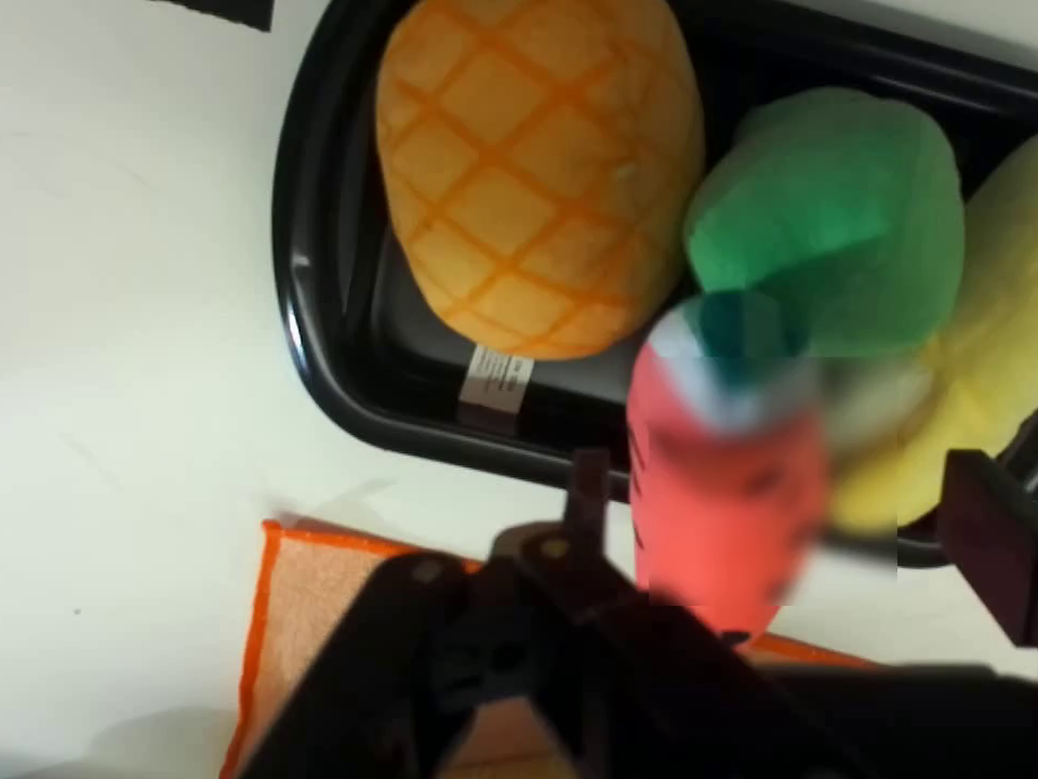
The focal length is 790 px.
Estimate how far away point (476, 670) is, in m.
0.115
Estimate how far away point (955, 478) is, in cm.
15.8
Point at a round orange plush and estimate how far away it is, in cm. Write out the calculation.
Position in the image: (537, 93)
Edge pixels: (385, 179), (697, 179)
Span in the image = 697 − 385 = 312 px
Real span ≈ 7.7 cm
Distance = focal length × real span / span in the image = 790 × 7.7 / 312 = 19.5 cm
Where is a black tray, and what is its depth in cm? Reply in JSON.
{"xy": [380, 353], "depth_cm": 26.0}
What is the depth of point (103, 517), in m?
0.284
